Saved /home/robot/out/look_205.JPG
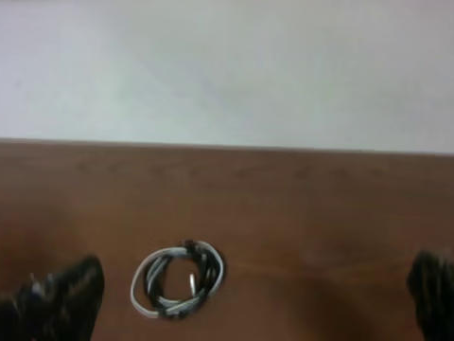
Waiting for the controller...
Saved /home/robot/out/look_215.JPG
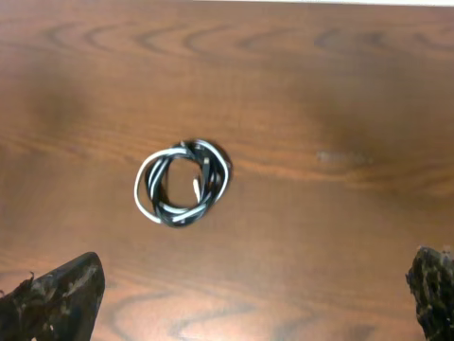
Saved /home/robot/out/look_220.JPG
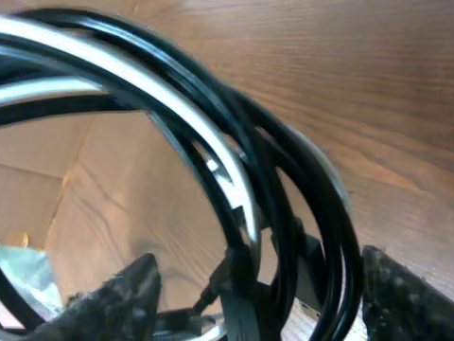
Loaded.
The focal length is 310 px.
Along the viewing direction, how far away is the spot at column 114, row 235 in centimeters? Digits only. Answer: 57.2
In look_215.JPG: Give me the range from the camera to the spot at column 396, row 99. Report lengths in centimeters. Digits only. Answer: 46.5
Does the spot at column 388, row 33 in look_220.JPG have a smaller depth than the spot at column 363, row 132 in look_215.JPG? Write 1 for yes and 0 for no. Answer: 1
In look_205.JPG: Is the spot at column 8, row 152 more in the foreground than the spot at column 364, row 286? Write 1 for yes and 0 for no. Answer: 0
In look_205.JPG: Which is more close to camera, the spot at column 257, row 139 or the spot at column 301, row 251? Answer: spot at column 301, row 251
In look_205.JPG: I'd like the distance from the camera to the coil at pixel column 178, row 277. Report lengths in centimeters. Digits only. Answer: 50.7
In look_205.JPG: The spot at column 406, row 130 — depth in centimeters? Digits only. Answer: 65.7
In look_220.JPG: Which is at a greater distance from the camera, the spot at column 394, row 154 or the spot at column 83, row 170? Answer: spot at column 83, row 170
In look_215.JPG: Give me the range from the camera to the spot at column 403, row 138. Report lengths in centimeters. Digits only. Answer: 44.2
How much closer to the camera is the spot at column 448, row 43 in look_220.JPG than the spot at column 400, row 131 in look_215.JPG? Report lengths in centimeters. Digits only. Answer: 21.9
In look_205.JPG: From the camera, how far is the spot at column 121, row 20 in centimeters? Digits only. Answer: 64.2
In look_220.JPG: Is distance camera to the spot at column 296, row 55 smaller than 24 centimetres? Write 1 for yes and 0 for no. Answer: 0
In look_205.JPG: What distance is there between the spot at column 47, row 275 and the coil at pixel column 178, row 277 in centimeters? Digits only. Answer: 22.9
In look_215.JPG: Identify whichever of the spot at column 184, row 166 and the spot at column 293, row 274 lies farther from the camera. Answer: spot at column 184, row 166
